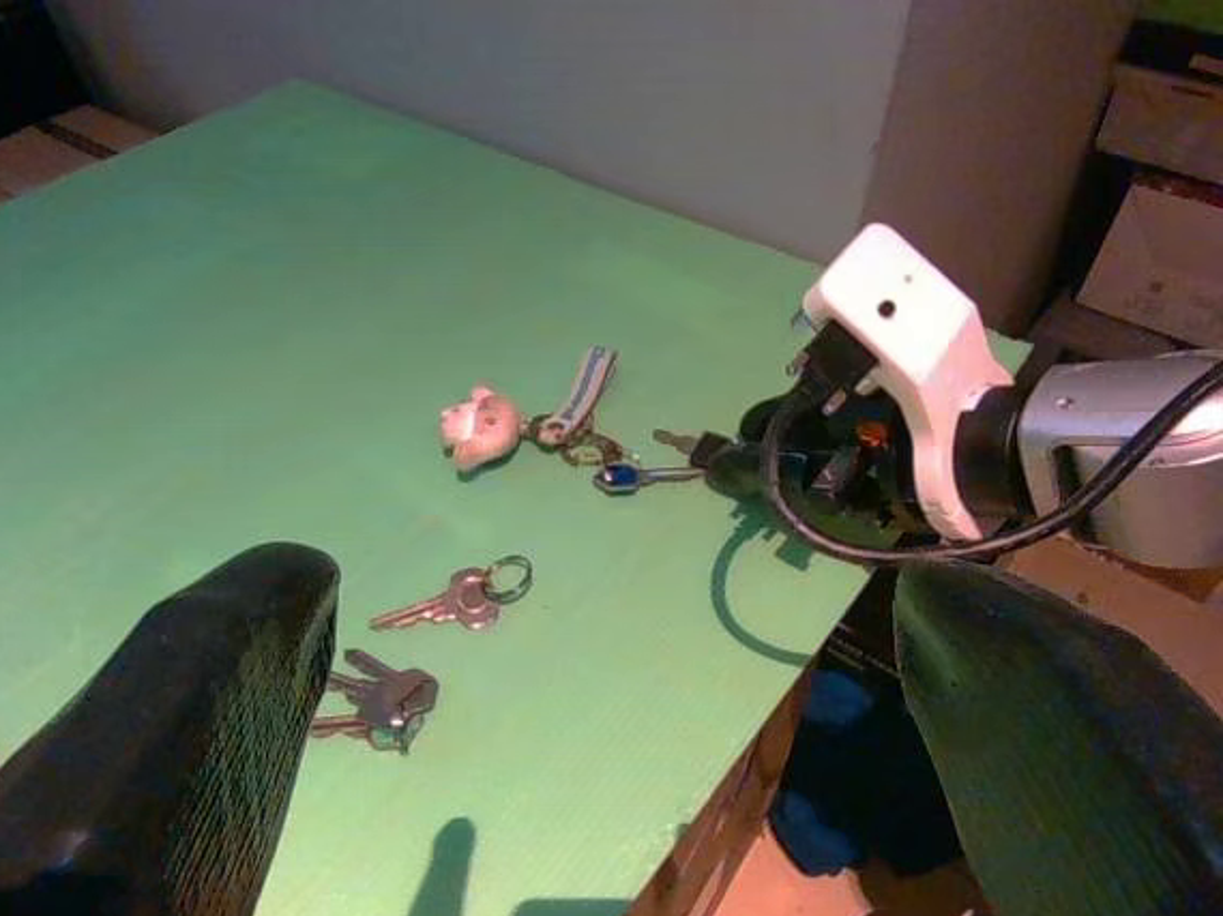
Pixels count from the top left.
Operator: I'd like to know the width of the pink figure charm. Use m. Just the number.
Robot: 0.037
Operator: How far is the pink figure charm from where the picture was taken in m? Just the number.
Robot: 0.395
